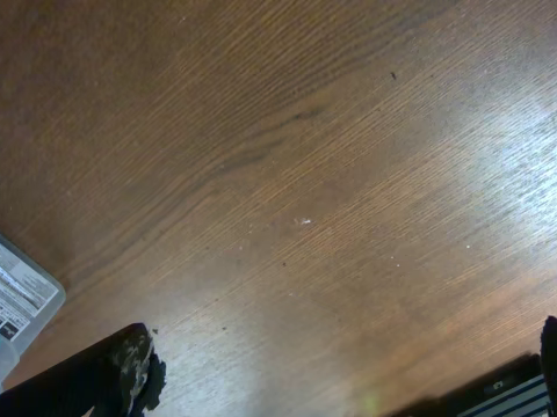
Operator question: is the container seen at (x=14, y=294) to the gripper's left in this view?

yes

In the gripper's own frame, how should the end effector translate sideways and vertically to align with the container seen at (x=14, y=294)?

22.8 cm left, 9.6 cm down

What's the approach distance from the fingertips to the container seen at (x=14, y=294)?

approx. 14.3 cm

